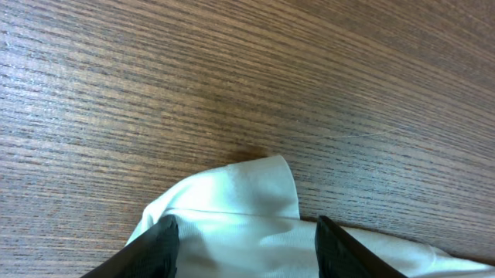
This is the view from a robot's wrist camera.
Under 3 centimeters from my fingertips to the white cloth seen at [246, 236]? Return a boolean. True
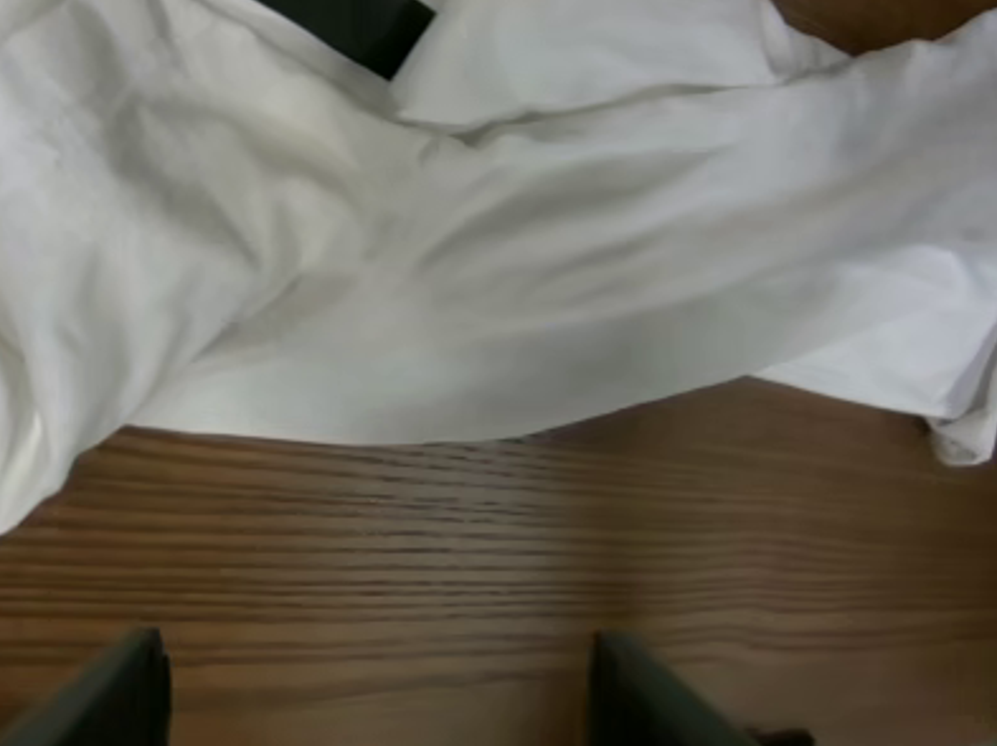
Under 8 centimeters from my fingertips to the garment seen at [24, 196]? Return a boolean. False
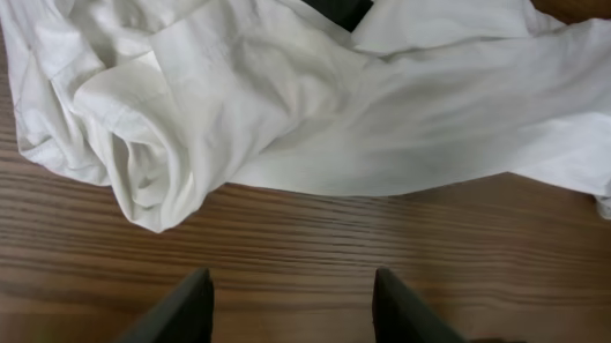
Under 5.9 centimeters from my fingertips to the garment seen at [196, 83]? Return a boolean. False
